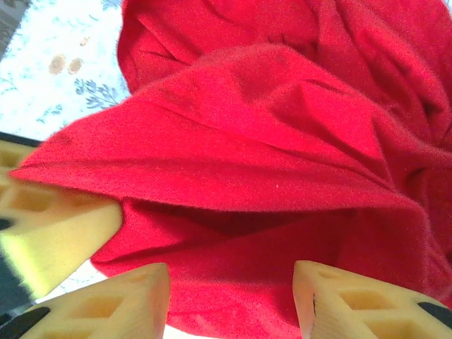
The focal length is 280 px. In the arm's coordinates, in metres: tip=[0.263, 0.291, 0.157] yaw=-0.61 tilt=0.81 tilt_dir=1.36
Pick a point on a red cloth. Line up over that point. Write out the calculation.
Red cloth: pixel (280, 137)
Spot straight below the gripper: (294, 261)
Error right in the picture ≈ 0.018 m, ignoring height (the point only appears left of the landing spot because of the viewpoint)
Error up in the picture ≈ 0.049 m
Picture right, in the arm's axes = (cos(yaw), sin(yaw)) = (cos(-0.61), sin(-0.61)) = (0.820, -0.573)
Picture up, in the arm's axes = (-sin(yaw), cos(yaw)) = (0.573, 0.820)
Move = error right × picture right + error up × picture up = 0.018 × (0.820, -0.573) + 0.049 × (0.573, 0.820) = (0.043, 0.030) m
New position = tip + move = (0.263, 0.291) + (0.043, 0.030) = (0.306, 0.321) m
Distance to move = √(0.043² + 0.030²) = 0.052 m
Lined up already (within 0.02 m)? 0.052 ≥ 0.02, so no
